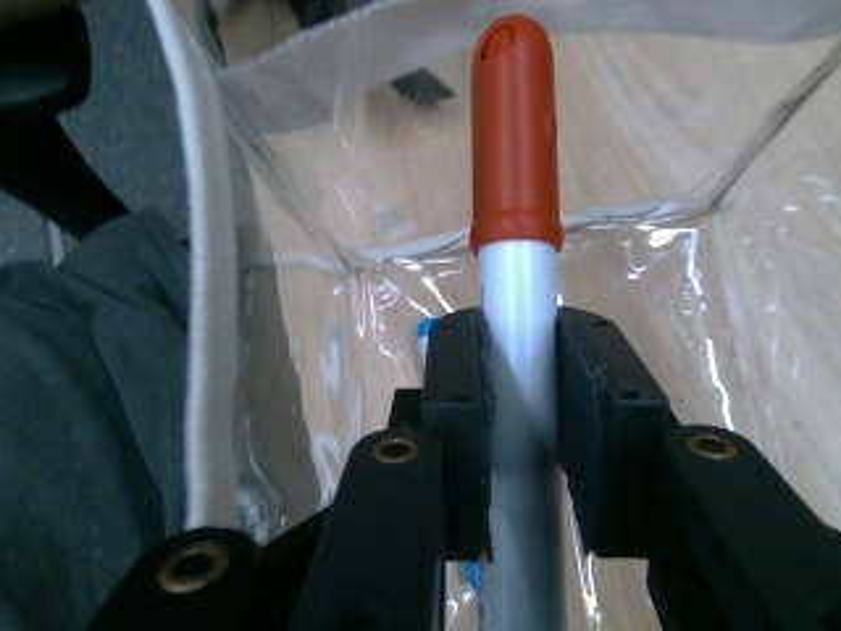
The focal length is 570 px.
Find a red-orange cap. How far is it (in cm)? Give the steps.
Location: (511, 82)
Opposite edges: (474, 134), (555, 134)
Span in the image = 555 - 474 = 81 px
True span: about 1.7 cm
Distance from the camera = focal length * true span / span in the image = 570 * 1.7 / 81 = 12.0 cm
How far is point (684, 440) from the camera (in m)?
0.072
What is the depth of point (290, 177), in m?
0.321
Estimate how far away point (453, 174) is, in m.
0.316
